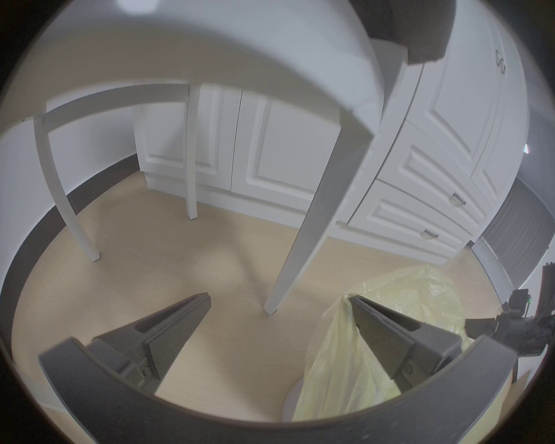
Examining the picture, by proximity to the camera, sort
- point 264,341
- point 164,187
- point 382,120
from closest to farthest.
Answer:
point 382,120
point 264,341
point 164,187

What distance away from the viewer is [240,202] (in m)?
0.496

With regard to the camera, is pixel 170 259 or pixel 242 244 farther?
pixel 242 244

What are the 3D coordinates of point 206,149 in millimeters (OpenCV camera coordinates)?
(-204, -212, 380)

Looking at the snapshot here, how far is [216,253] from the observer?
0.381m

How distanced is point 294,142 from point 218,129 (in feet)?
0.678

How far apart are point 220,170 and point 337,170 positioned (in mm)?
400

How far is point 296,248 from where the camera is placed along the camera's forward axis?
0.163 m

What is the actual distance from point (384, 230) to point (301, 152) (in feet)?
1.346

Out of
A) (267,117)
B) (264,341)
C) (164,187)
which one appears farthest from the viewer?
(164,187)

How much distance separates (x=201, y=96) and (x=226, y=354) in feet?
1.908

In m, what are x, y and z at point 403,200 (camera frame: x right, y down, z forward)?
(0.408, -0.071, 0.396)

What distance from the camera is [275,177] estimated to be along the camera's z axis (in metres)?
0.417

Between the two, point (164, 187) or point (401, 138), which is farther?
point (164, 187)

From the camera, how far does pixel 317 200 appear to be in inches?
4.91

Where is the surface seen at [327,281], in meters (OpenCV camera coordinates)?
(0.142, 0.166, 0.396)

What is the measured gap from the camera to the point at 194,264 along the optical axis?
1.107ft

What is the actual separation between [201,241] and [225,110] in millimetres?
358

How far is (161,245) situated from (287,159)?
41.8 cm

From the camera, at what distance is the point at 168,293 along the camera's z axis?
264 millimetres

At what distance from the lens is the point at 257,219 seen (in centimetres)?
52.6

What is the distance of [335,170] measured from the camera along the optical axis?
0.346ft

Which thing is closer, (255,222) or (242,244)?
(242,244)
